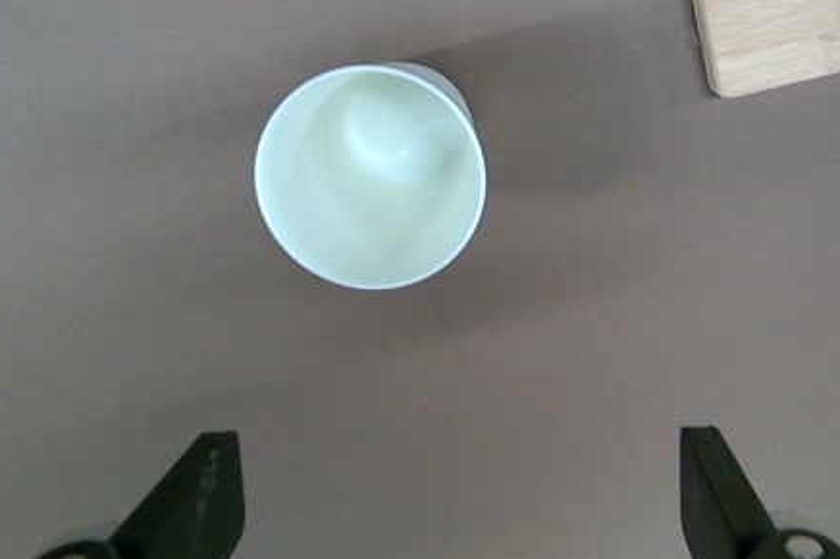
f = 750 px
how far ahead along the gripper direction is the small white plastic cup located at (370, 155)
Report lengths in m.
0.166 meters from the fingertips.
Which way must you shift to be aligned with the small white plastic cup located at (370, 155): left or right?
It's left for the small white plastic cup located at (370, 155).
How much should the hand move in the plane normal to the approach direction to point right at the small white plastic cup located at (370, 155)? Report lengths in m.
In gripper coordinates, pointing the fingers straight at the small white plastic cup located at (370, 155) calls for a shift of 0.047 meters to the left and 0.047 meters up.
